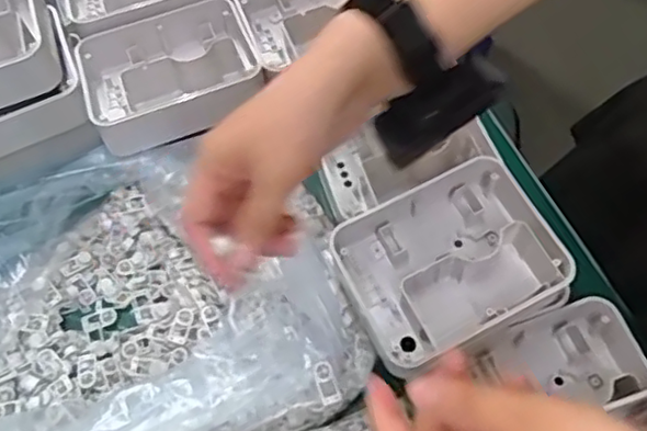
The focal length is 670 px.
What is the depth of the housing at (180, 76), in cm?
51.5
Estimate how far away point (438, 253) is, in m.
0.417
